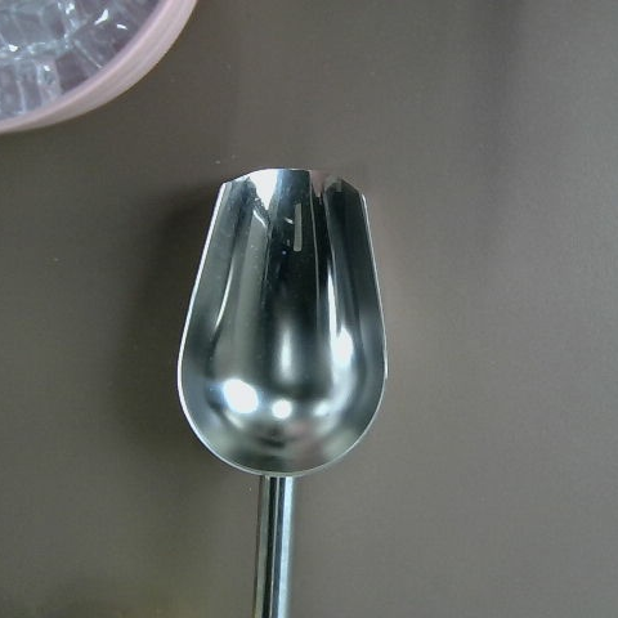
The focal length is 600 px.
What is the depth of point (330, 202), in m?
0.294
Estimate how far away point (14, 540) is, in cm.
33.4
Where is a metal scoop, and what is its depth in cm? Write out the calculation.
Location: (282, 361)
Opposite edges: (178, 375), (375, 410)
Span in the image = sqrt((375 - 178)^2 + (410 - 375)^2) = 200 px
Physical span ≈ 9.3 cm
Depth = focal length * physical span / span in the image = 600 * 9.3 / 200 = 27.9 cm
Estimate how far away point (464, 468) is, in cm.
32.5
